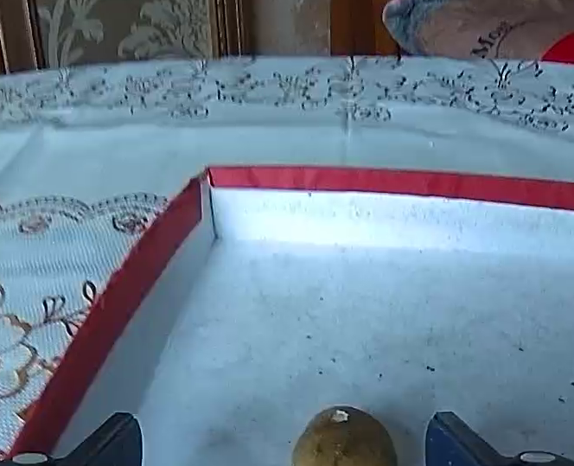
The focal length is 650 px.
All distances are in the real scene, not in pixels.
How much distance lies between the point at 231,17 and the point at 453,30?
35.6 centimetres

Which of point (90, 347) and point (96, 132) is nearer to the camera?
point (90, 347)

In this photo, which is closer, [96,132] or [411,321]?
[411,321]

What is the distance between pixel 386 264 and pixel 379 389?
2.76 inches

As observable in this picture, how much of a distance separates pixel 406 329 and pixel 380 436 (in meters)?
0.07

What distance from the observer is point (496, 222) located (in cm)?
26.4

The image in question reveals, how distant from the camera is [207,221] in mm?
279

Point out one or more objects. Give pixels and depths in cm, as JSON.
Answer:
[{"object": "shallow box lid", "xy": [117, 291], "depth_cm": 21.0}, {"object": "small round fruit", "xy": [344, 462], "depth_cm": 15.8}]

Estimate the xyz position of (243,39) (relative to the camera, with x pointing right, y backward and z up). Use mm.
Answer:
(-71, -1036, 320)

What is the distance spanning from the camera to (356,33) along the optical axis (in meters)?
1.15

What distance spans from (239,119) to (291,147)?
5.8cm

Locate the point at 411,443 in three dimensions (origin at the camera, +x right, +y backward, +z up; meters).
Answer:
(0.038, -0.189, -0.064)

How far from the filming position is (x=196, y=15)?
0.96 meters

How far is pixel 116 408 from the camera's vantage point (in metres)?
0.19

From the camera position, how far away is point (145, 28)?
91.7 cm

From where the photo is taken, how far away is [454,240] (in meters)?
0.27

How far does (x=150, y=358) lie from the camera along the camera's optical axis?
0.22 m

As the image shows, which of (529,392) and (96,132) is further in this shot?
(96,132)
